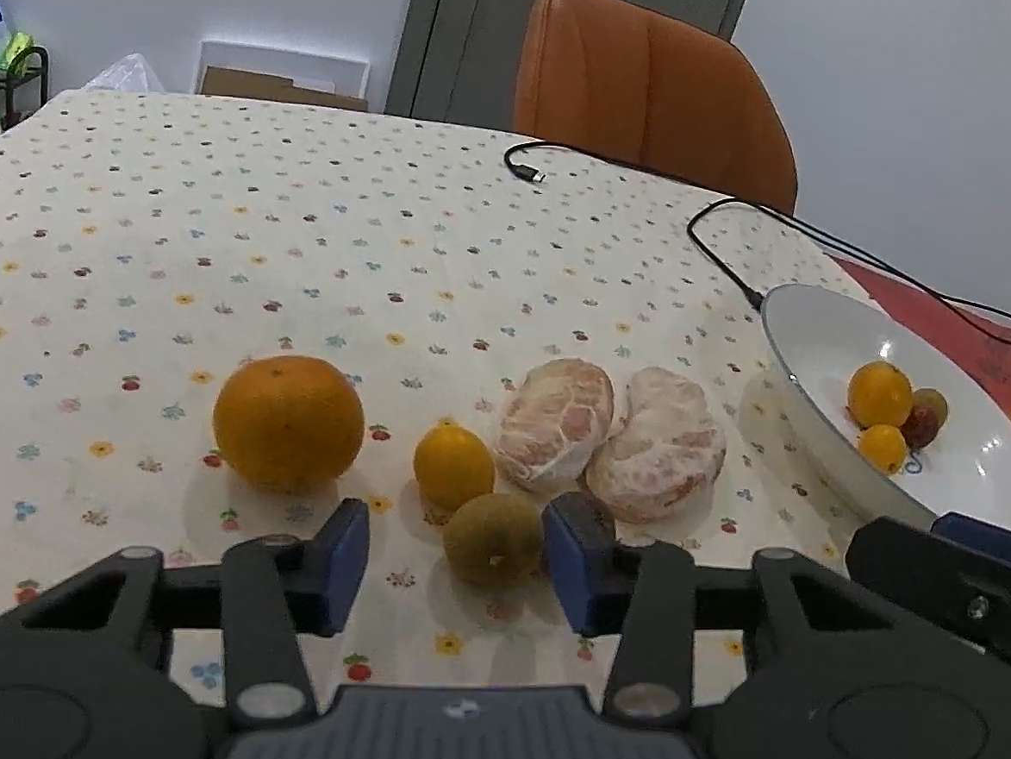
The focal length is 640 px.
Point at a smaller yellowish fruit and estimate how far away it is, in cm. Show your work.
Location: (455, 468)
Edges: (417, 482), (486, 447)
Size in the image = √((486 − 417)² + (482 − 447)²) = 77 px
Actual size ≈ 2.4 cm
Distance from the camera = focal length × actual size ÷ size in the image = 640 × 2.4 ÷ 77 = 19.9 cm
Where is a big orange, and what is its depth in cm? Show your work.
Location: (287, 417)
Edges: (213, 423), (364, 423)
Size in the image = 364 − 213 = 151 px
Actual size ≈ 4.3 cm
Distance from the camera = focal length × actual size ÷ size in the image = 640 × 4.3 ÷ 151 = 18.2 cm
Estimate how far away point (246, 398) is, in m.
0.169
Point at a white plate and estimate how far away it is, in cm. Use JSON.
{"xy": [976, 468], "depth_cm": 28.2}
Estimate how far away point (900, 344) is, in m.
0.339
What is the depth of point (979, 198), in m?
0.799
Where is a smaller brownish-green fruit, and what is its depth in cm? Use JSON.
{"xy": [493, 538], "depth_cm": 16.8}
